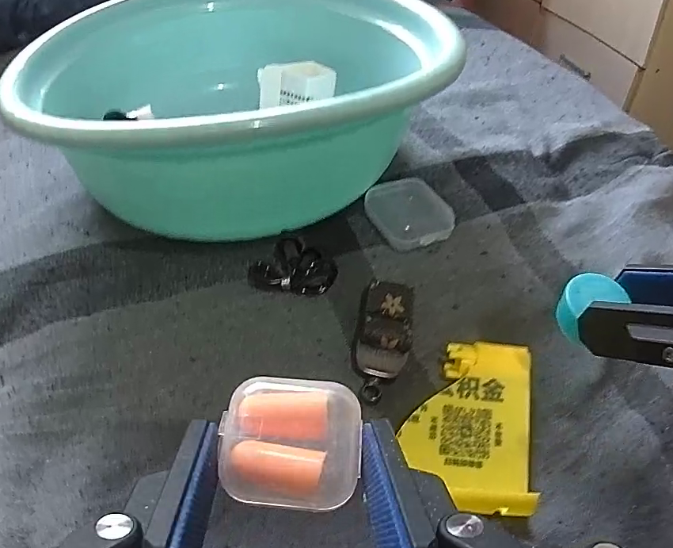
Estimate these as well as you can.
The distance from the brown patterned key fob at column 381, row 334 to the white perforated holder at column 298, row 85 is 206 millimeters.
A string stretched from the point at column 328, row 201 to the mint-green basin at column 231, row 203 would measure 53 millimeters.
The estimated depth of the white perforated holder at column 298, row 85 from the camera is 327 millimeters.
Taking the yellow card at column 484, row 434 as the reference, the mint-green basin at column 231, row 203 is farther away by 42 millimeters.
